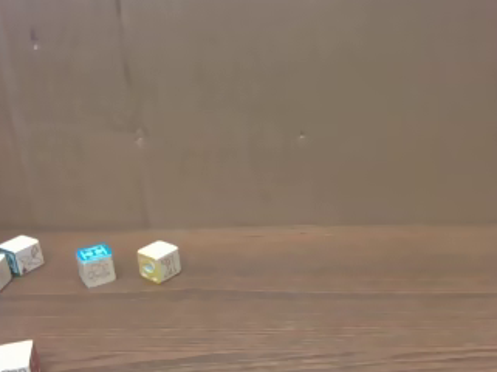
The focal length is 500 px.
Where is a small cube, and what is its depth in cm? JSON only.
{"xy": [158, 262], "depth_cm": 50.2}
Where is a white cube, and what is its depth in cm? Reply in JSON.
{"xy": [20, 250], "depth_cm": 52.3}
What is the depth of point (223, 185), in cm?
62.0
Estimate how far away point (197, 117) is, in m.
0.585
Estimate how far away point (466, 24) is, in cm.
54.1
